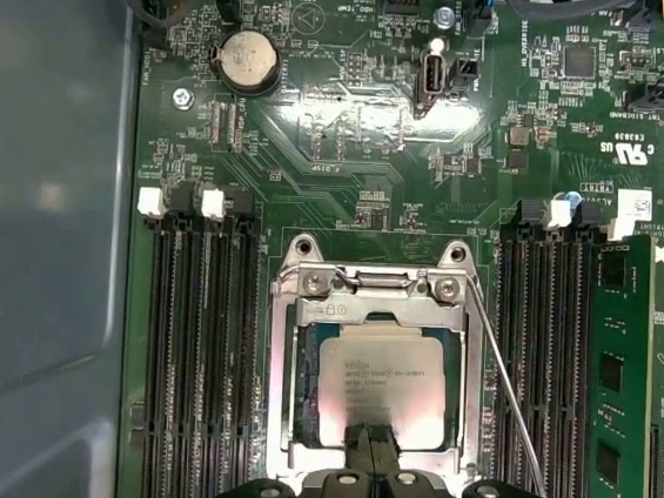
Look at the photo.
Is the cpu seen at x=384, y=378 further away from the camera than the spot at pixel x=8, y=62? yes
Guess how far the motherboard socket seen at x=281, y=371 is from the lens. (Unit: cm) The camera is 16.5 cm from the motherboard socket seen at x=281, y=371.
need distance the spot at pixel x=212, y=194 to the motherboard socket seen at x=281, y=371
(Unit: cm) Around 6.6 cm, point to point.
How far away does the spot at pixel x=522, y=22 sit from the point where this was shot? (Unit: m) It's roughly 0.173 m from the lens.
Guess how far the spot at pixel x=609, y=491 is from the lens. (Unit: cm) It's about 15.0 cm away.
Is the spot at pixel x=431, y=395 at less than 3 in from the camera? no
